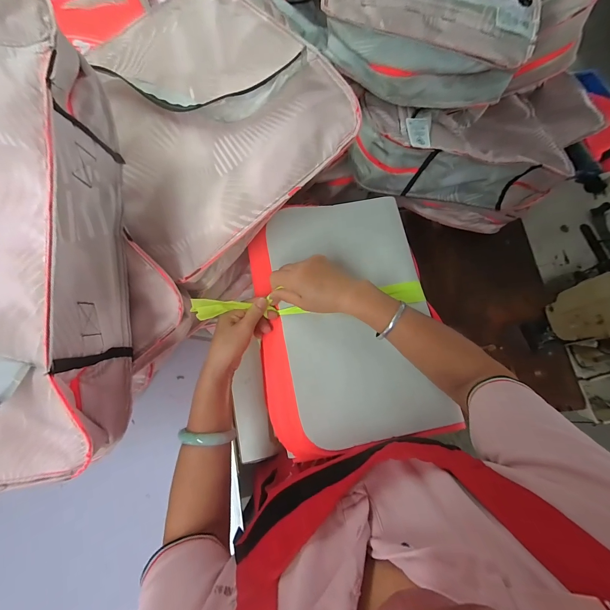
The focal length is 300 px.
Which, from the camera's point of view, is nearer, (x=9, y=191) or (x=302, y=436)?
(x=9, y=191)

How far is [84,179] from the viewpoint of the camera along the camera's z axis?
0.334 metres

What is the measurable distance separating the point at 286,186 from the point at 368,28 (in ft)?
1.088

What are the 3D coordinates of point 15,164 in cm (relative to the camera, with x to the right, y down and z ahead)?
(-25.9, -12.6, 26.8)

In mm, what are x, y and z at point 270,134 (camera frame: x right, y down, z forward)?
(-48, -232, 407)

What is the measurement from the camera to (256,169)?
0.402 metres

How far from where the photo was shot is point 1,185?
0.882 feet

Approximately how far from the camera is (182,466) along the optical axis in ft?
1.222

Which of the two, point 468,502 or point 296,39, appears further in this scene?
point 296,39

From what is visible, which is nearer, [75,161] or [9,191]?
[9,191]

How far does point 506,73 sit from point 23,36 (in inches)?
26.80

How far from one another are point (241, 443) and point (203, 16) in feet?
2.554

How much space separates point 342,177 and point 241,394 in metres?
0.530

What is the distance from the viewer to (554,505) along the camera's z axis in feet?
0.686

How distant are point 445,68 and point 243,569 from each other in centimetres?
75.2

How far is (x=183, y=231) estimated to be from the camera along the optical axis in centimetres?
42.8

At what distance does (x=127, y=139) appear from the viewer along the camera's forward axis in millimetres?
460

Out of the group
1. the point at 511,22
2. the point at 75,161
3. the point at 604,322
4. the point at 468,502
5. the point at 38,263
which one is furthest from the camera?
the point at 511,22

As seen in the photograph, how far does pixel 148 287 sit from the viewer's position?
392mm

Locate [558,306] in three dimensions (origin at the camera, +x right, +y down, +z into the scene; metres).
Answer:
(0.390, 0.002, 0.461)

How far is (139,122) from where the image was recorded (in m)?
0.460

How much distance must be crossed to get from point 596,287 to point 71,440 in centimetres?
64.4

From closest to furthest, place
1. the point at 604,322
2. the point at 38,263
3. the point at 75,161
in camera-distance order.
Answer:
the point at 38,263, the point at 75,161, the point at 604,322
